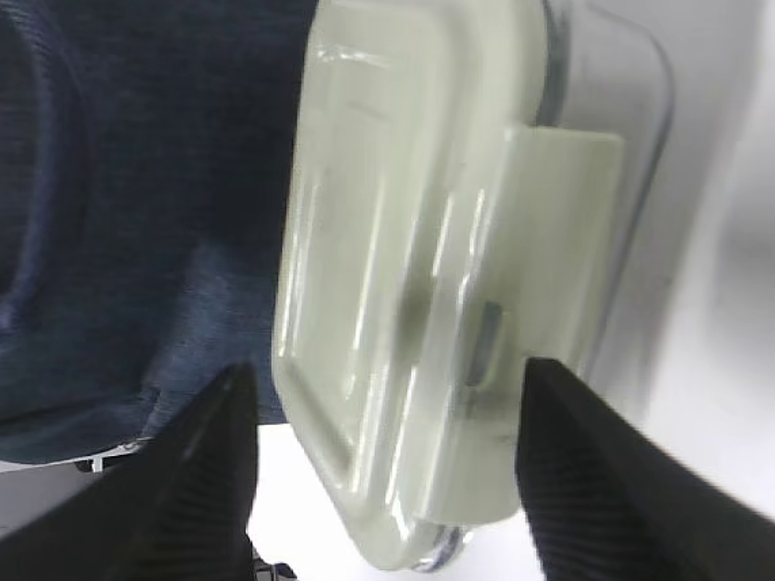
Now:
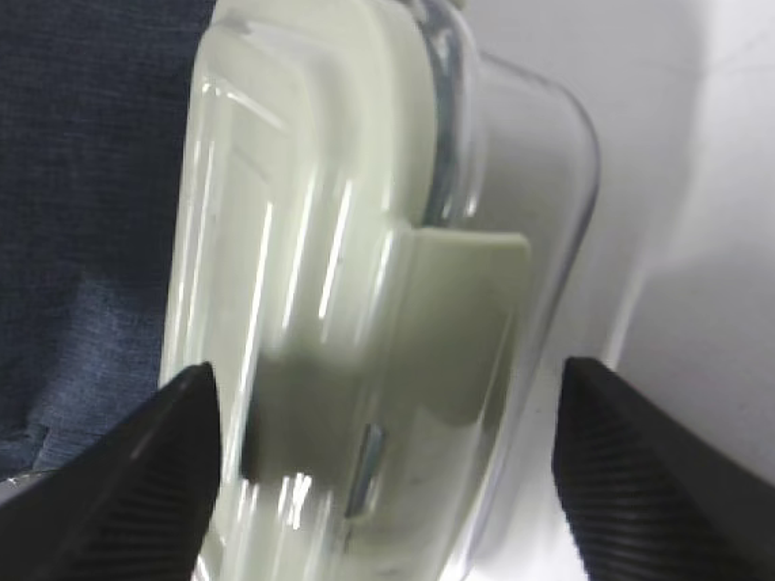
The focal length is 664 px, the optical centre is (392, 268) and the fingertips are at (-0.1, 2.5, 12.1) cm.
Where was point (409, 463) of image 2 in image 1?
[522, 333]
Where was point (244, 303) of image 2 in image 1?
[363, 230]
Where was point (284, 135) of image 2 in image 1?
[407, 75]
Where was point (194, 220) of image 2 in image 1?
[309, 175]
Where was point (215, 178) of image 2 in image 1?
[330, 133]
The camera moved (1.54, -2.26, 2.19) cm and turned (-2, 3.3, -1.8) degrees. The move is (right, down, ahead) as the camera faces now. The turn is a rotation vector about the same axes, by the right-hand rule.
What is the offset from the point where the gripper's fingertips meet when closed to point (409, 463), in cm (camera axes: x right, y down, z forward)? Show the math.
In image 1: (522, 333)
Lens distortion: small
Without the rotation = (522, 333) rotated by (2, -3.3, 1.8) degrees = (481, 313)
Parallax in y = 313 - 463 = -150 px
Pixels from centre = 313 - 268 = 45 px
Depth = (focal length * move down - pixels from centre * move ahead) / parallax = (664 * (-2.26) - 45 * 2.19) / (-150) = (-1500.64 - 98.55) / (-150) = -1599.19 / (-150) = 10.7 cm
Right of the camera = (x - centre x) * depth / focal length = (409 - 392) * 10.7 / 664 = 0.3 cm
Down from the camera = (y - centre y) * depth / focal length = (463 - 268) * 10.7 / 664 = 3.1 cm
From the fingertips = (right, down, depth) - fingertips = (0.3, 3.1, 10.7) - (-0.1, 2.5, 12.1) = (0.4, 0.6, -1.4) cm
Between the fingers? yes
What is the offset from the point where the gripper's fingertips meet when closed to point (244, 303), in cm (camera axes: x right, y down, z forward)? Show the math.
In image 1: (363, 230)
Lens distortion: small
Without the rotation = (363, 230) rotated by (2, -3.3, 1.8) degrees = (326, 205)
Parallax in y = 205 - 303 = -98 px
Pixels from centre = 205 - 268 = -63 px
Depth = (focal length * move down - pixels from centre * move ahead) / parallax = (664 * (-2.26) - (-63) * 2.19) / (-98) = (-1500.64 - (-137.97)) / (-98) = -1362.67 / (-98) = 13.9 cm
Right of the camera = (x - centre x) * depth / focal length = (244 - 392) * 13.9 / 664 = -3.1 cm
Down from the camera = (y - centre y) * depth / focal length = (303 - 268) * 13.9 / 664 = 0.7 cm
From the fingertips = (right, down, depth) - fingertips = (-3.1, 0.7, 13.9) - (-0.1, 2.5, 12.1) = (-3.0, -1.8, 1.8) cm
Between the fingers? no
